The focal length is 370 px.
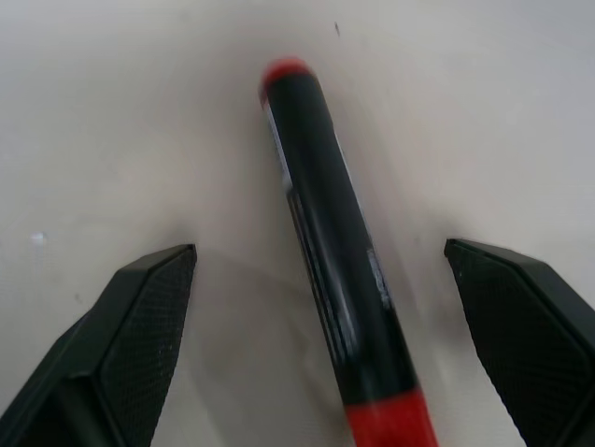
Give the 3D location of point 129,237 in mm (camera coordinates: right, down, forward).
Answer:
(-47, 4, 102)

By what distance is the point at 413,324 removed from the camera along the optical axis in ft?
0.322

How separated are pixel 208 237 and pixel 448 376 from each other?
0.238 feet

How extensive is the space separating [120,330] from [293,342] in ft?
0.153

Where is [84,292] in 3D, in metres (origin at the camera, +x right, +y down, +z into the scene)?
(-0.057, 0.018, 0.097)

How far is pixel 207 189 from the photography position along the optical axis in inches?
4.23

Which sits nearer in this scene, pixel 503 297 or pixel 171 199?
pixel 503 297

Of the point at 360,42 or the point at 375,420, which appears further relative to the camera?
the point at 360,42

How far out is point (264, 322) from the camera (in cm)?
9.6

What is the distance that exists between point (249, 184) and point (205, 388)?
0.056 m

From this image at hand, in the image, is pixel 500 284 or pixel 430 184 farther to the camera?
pixel 430 184

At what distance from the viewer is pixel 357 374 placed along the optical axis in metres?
0.081

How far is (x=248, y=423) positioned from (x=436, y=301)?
0.057 meters

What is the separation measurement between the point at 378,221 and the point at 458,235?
0.075 feet

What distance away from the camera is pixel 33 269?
9.9 centimetres

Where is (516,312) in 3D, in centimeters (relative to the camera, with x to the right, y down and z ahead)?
(4.2, 1.7, 7.2)

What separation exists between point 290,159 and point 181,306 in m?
0.045

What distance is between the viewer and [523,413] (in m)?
0.070

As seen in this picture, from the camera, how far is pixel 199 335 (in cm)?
9.4

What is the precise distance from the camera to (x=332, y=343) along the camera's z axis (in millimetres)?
84

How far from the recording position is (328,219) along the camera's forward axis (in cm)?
9.0
